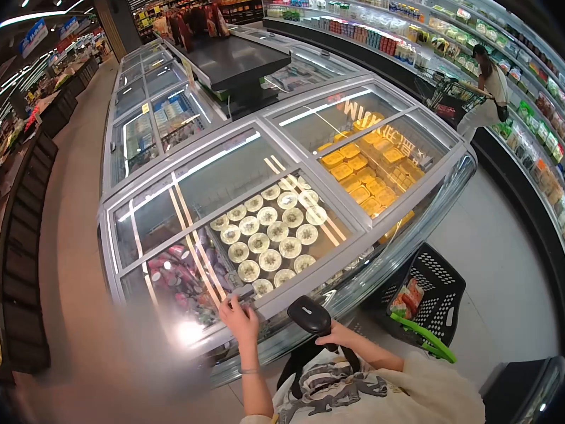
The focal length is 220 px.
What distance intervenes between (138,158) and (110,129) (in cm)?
31.8

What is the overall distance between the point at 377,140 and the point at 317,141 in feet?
1.204

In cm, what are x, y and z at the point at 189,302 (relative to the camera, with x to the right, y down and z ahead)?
(-42.5, 41.3, 86.7)

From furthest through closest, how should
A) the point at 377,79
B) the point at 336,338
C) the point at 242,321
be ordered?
the point at 377,79
the point at 242,321
the point at 336,338

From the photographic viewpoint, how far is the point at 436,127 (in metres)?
0.890

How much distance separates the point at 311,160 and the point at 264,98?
440 mm

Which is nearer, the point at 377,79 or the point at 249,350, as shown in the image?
the point at 249,350

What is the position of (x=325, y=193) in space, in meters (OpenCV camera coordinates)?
(0.138, -0.058, 0.685)

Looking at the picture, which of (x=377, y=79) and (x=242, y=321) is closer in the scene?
(x=242, y=321)

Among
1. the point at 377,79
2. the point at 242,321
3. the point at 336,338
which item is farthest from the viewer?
the point at 377,79

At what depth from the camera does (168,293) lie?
0.846 meters

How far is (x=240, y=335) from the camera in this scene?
0.440m

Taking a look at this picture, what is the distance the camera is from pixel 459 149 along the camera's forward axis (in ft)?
2.444

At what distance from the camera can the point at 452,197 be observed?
2.569 feet

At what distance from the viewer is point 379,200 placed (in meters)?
1.108

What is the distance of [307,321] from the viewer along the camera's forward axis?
420 millimetres

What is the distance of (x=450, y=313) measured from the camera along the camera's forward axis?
2.425 feet

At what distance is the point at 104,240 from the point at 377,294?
54.07 inches

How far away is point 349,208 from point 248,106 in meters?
0.607

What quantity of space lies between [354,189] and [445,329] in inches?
35.14

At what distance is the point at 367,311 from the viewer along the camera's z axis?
1153mm

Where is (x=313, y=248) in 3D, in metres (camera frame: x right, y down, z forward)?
(0.158, 0.184, 1.077)
